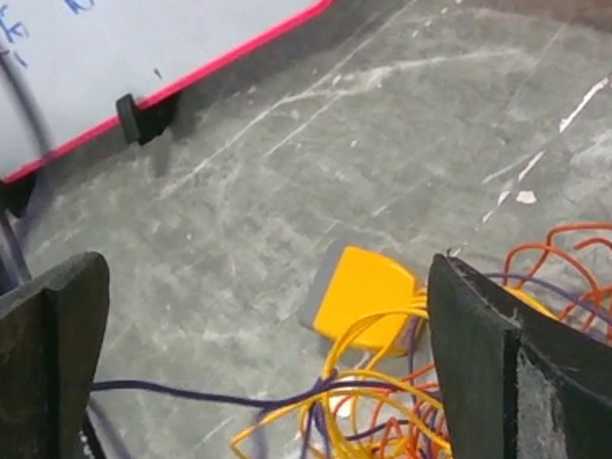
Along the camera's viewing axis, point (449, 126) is 0.353 m out.
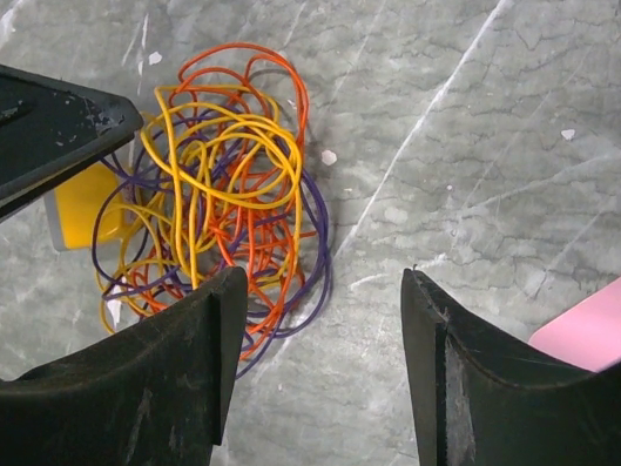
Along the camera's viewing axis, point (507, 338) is 0.089 m out.
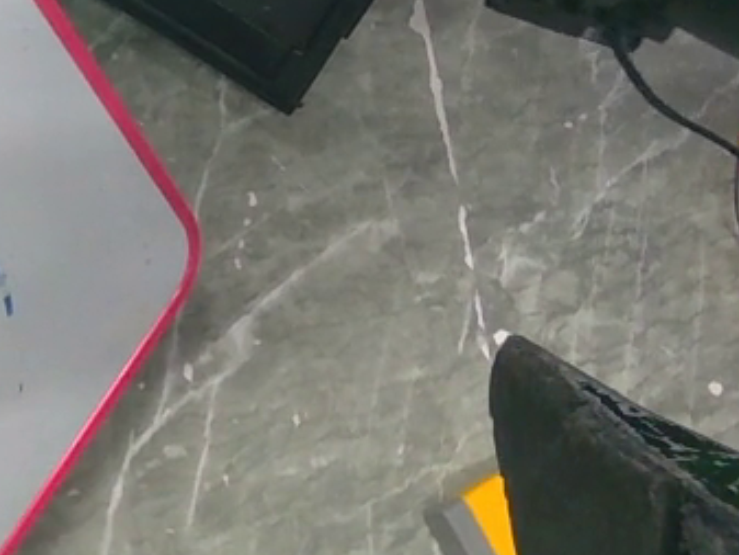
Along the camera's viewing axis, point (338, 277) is 0.422 m out.
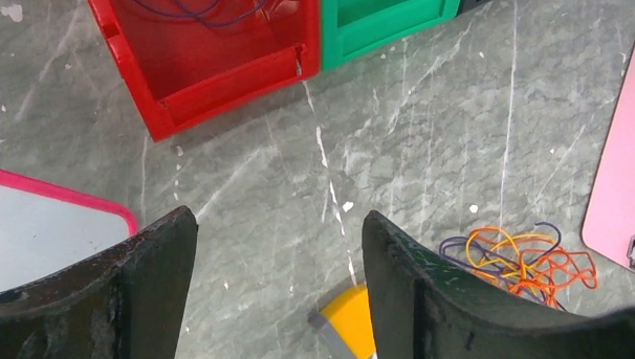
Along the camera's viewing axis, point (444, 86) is 0.375 m out.
